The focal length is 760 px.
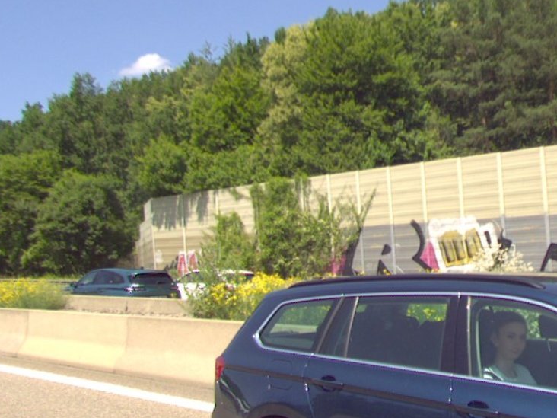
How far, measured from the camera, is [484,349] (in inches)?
186

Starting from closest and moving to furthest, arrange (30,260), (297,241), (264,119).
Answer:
1. (297,241)
2. (264,119)
3. (30,260)

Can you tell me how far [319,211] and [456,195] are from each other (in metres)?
8.50

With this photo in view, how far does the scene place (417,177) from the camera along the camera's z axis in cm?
3292

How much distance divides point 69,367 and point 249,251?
98.6 ft

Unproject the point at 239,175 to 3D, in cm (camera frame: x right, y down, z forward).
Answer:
(-204, -179, 4382)

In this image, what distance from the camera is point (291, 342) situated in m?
5.27

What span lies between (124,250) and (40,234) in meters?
6.82

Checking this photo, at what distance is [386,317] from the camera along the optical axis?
431cm

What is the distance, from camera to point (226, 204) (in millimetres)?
44435

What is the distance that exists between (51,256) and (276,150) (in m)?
33.1

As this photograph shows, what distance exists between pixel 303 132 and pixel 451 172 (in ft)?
35.1

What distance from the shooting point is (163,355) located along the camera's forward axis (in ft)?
34.9

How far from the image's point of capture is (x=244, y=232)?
43.0 m

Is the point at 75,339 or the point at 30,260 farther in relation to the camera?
the point at 30,260

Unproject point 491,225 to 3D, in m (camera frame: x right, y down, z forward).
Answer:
(8.64, 0.61, 29.88)

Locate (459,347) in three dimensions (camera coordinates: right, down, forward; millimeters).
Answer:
(1128, 836, 4584)

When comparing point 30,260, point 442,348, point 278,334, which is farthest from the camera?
point 30,260

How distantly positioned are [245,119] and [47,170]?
3611 cm

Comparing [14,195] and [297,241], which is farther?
[14,195]

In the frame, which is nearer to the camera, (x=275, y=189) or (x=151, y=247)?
(x=275, y=189)

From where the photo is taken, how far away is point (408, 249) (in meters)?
33.2

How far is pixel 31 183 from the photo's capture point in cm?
7662
